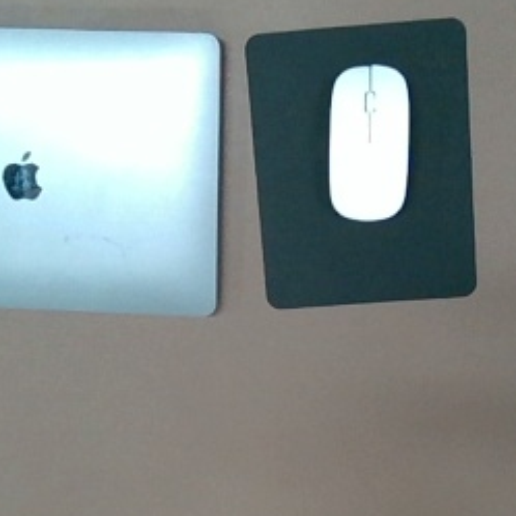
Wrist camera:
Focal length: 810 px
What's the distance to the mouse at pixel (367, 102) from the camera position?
Its depth is about 58.9 centimetres.
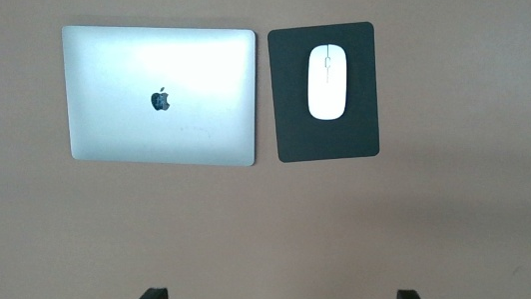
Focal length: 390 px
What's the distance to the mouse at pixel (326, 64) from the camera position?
Its depth is about 58.9 centimetres.
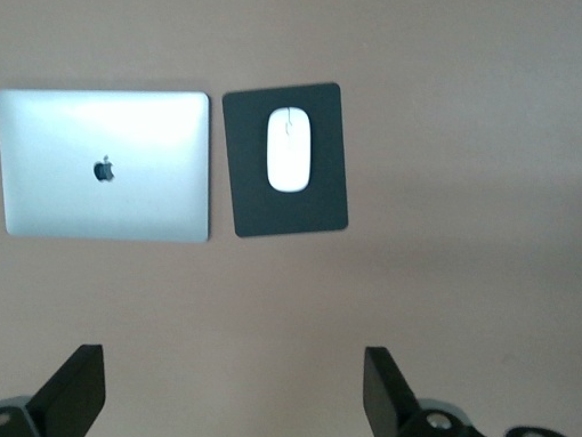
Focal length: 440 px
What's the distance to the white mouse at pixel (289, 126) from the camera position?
Its depth is about 60.5 centimetres.
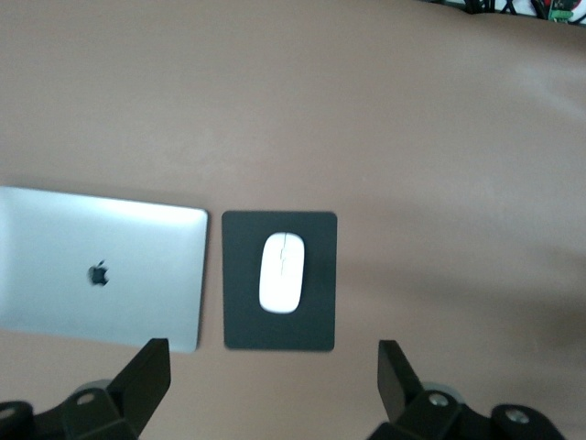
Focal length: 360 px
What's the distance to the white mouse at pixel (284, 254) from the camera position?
Its depth is about 49.3 centimetres.
